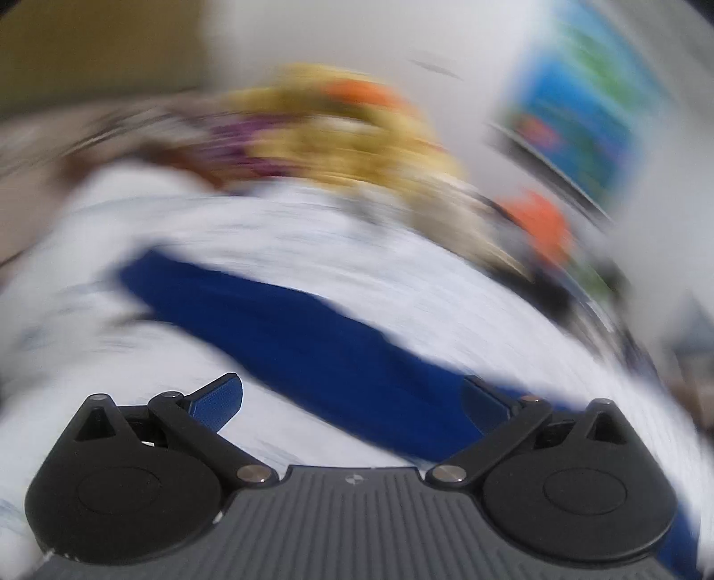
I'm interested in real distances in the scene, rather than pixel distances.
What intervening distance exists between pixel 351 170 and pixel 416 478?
64.6cm

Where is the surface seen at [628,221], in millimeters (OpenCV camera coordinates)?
(2262, -628, 1970)

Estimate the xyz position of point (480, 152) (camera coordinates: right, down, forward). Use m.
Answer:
(0.842, -0.949, 1.911)

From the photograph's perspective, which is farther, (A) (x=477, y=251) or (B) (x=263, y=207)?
(A) (x=477, y=251)

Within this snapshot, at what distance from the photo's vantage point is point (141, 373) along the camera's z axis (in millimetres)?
172

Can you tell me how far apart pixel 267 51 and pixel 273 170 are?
1.773m

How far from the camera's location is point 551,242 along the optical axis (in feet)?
4.200

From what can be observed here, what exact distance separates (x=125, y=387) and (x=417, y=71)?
217.7 cm

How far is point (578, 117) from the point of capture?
5.410 feet

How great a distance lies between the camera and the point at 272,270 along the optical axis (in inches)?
11.82

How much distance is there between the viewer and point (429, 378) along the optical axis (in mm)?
290

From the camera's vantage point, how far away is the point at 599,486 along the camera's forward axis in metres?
0.044

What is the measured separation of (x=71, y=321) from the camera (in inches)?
6.73

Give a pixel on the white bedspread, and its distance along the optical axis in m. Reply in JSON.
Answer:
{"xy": [446, 277], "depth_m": 0.507}

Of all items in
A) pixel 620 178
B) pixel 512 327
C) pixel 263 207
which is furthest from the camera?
pixel 620 178

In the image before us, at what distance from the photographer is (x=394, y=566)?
3.7cm

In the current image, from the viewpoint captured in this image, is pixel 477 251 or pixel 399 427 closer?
pixel 399 427

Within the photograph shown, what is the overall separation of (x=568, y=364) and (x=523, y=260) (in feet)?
1.460
